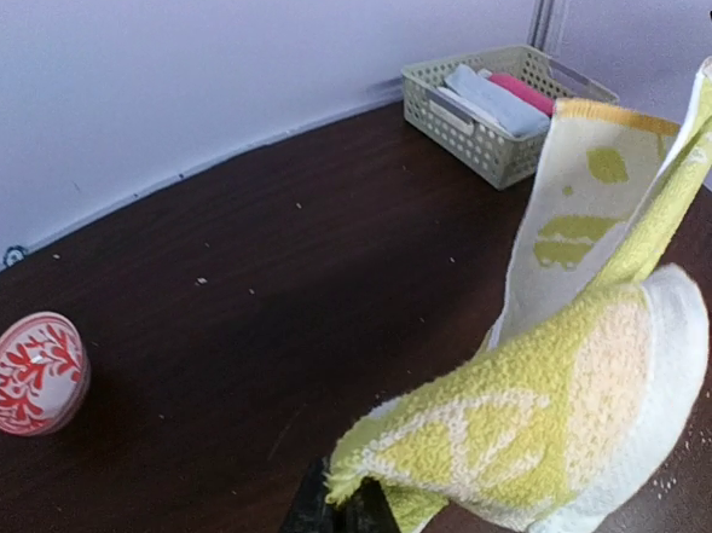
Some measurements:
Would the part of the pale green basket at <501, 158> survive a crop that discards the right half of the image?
no
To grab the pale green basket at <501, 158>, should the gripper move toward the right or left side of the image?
right
